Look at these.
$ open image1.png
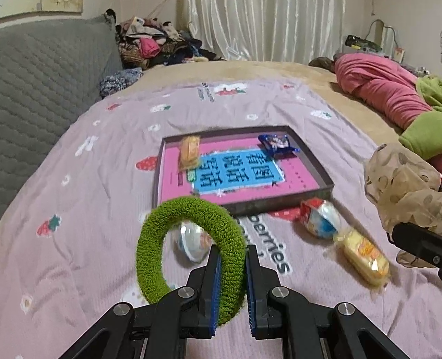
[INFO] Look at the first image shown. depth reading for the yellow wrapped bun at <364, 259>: 212 mm.
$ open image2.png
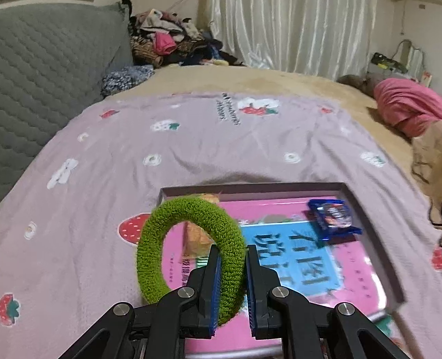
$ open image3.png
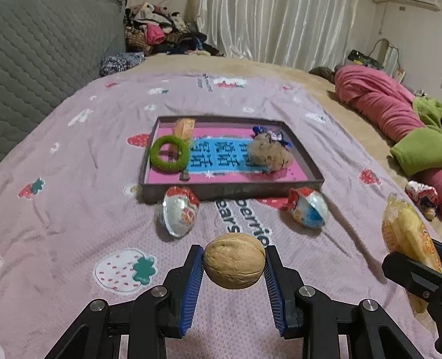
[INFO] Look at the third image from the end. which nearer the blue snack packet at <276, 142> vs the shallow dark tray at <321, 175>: The shallow dark tray.
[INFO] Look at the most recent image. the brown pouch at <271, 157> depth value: 350 mm.
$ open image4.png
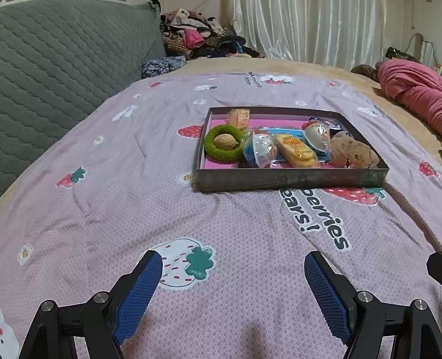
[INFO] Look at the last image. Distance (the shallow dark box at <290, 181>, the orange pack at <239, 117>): 186 mm.
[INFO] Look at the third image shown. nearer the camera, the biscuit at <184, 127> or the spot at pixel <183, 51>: The biscuit at <184, 127>.
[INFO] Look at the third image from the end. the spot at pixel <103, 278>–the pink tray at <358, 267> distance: 339 mm.
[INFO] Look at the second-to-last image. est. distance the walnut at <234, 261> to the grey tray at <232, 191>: 226 mm.
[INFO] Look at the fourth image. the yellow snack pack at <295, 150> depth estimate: 301 mm.
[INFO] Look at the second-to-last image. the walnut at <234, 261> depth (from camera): 98 mm.
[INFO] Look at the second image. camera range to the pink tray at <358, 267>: 227 mm.
